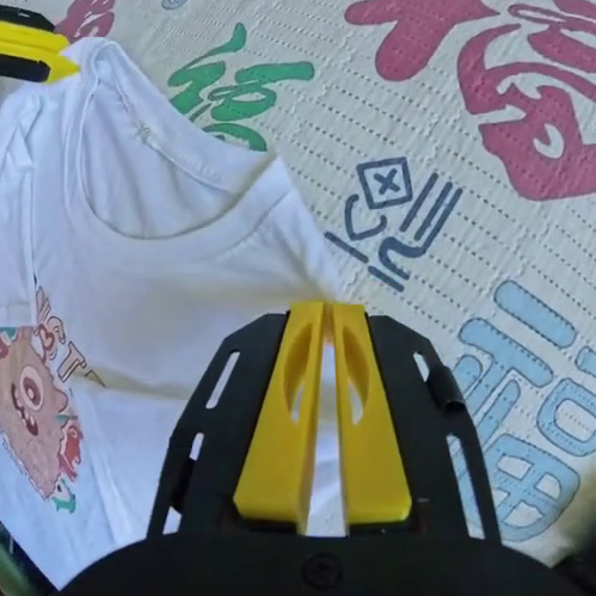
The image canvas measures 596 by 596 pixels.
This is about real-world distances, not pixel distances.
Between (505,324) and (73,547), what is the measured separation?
486mm

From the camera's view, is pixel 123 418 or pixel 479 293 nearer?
pixel 479 293

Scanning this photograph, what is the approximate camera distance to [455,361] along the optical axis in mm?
168

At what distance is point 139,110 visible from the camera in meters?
0.22

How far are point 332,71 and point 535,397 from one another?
9.04 inches

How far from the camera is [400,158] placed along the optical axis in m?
0.17

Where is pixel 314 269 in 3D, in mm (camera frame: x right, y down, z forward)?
(9, -16, 189)

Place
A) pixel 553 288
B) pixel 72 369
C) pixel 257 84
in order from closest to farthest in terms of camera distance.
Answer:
1. pixel 553 288
2. pixel 257 84
3. pixel 72 369

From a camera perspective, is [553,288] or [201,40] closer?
[553,288]

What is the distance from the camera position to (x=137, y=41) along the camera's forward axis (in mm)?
222

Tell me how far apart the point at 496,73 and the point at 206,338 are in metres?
0.24

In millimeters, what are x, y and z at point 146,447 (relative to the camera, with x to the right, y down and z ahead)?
(-119, 113, 230)

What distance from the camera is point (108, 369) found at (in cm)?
23.4

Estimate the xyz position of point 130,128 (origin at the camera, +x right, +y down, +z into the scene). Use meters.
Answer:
(-0.128, -0.128, 0.221)

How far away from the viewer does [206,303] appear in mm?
207

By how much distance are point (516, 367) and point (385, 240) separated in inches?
4.08

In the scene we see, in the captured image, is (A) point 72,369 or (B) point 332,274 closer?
(B) point 332,274

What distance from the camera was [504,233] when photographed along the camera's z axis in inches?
6.24

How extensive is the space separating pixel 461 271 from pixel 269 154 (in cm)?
13.0

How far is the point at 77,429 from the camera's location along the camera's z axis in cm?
25.0

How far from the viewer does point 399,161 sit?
0.17 m

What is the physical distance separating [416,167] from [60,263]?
0.914 feet

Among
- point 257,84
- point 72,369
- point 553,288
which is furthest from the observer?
point 72,369
